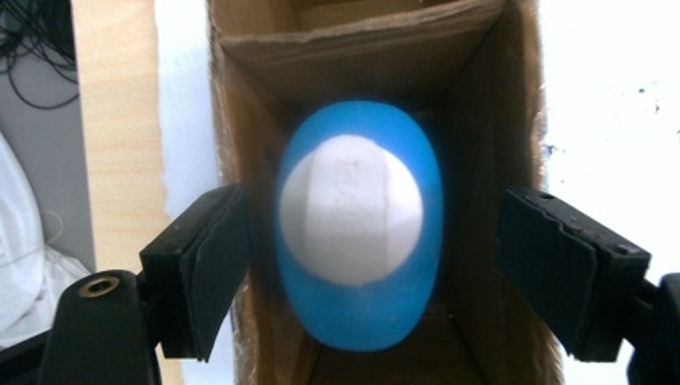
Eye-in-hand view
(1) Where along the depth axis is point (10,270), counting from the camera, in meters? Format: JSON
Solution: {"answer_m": 0.982}
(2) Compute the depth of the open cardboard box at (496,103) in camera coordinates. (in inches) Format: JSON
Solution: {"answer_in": 4.9}
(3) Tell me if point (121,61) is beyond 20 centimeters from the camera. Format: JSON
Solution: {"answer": true}
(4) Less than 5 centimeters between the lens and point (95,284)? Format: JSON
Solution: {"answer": false}
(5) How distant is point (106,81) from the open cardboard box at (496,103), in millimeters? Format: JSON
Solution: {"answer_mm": 335}
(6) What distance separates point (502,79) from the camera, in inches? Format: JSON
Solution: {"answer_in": 4.6}
